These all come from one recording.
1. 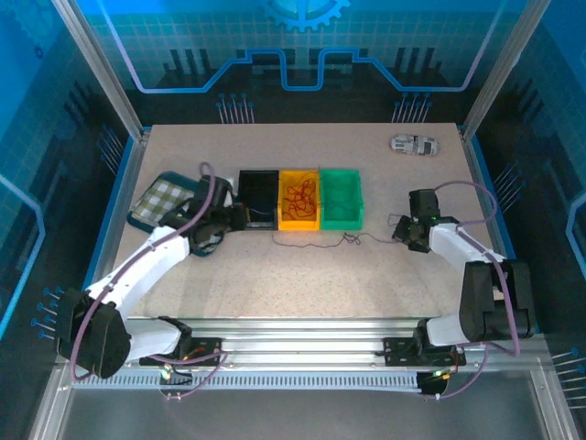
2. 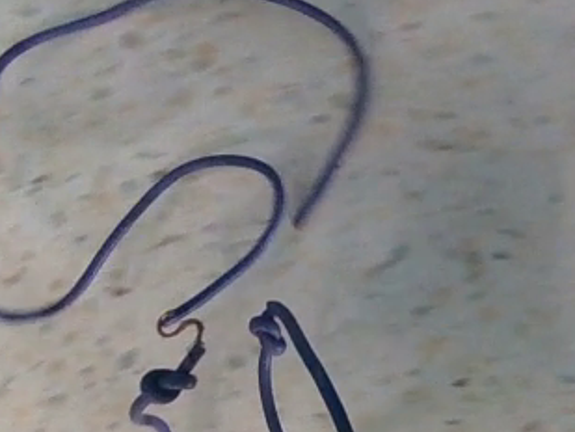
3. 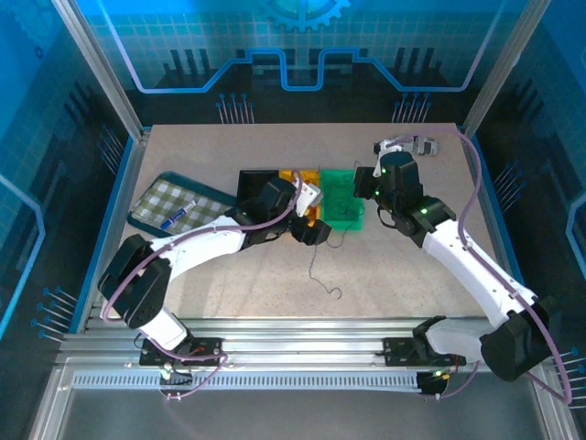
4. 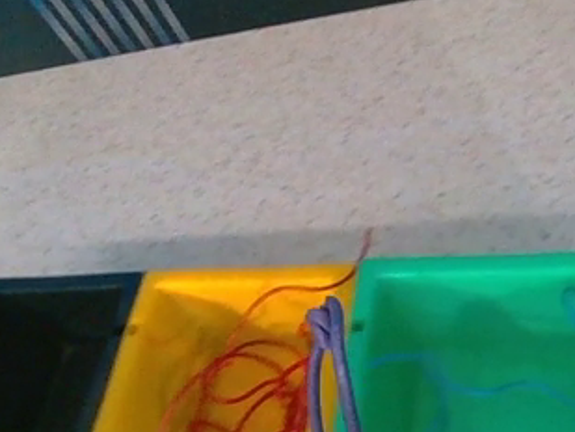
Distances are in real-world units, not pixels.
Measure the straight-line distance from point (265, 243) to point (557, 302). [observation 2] I get 5.0 centimeters.
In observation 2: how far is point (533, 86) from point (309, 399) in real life They're about 6.5 centimeters apart.
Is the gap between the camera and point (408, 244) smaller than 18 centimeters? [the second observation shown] Yes
